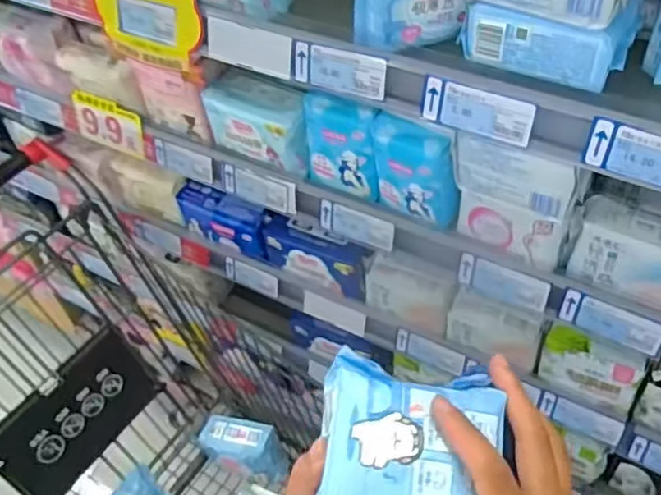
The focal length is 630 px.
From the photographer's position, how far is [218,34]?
60.3 centimetres

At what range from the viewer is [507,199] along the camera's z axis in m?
0.559

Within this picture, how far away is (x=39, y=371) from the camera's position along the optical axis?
0.961 m

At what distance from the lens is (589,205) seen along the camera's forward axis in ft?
1.824

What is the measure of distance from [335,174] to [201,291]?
469mm

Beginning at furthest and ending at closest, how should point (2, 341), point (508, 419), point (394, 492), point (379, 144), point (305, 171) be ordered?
1. point (2, 341)
2. point (305, 171)
3. point (379, 144)
4. point (508, 419)
5. point (394, 492)

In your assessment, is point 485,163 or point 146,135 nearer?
point 485,163

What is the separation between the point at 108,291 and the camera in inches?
40.88

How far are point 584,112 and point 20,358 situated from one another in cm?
82.8

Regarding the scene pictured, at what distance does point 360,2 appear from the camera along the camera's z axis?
0.512m

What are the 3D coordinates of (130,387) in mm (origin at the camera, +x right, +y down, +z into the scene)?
(-315, 221, 1052)

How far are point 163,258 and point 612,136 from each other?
0.785 metres

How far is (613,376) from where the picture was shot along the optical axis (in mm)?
679

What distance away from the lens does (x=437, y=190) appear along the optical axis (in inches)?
24.09

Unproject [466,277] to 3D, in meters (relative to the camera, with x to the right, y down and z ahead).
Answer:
(0.142, 0.029, 0.643)

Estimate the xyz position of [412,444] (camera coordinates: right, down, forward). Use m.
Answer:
(0.041, 0.095, 0.313)

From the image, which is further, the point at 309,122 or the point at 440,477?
the point at 309,122

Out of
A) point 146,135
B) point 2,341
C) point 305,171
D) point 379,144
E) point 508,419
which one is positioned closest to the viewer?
point 508,419

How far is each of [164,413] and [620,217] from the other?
2.752ft

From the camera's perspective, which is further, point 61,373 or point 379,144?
point 61,373

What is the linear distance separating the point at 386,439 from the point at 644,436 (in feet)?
1.713

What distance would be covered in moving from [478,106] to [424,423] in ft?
0.901

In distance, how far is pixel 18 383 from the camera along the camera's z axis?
3.077 ft
